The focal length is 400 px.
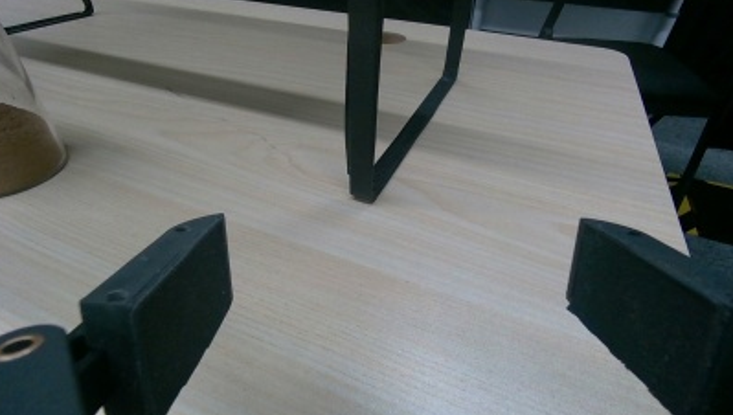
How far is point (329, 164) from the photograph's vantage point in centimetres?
11.0

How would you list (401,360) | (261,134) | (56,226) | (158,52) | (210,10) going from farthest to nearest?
(210,10)
(158,52)
(261,134)
(56,226)
(401,360)

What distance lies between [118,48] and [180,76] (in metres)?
0.05

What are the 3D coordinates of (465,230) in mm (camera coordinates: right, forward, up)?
(22, 90, -5)

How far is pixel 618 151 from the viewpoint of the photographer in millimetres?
121

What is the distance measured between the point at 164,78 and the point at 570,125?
0.15 m

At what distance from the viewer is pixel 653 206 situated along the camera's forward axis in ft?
0.32

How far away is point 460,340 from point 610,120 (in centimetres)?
11.1

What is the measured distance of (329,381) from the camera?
0.199 feet

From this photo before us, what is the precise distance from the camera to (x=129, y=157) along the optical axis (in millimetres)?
110

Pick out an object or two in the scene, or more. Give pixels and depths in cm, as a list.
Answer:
- silver-lid jar (2, 125): 8.8 cm

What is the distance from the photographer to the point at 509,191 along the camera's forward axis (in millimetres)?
102

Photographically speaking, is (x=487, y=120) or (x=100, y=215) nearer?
(x=100, y=215)

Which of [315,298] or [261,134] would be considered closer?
[315,298]

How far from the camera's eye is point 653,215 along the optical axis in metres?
0.10

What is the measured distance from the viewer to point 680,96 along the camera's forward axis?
36.1 cm

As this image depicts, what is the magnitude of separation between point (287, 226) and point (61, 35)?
193 millimetres

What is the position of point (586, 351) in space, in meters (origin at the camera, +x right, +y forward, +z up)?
(0.036, 0.066, -0.024)
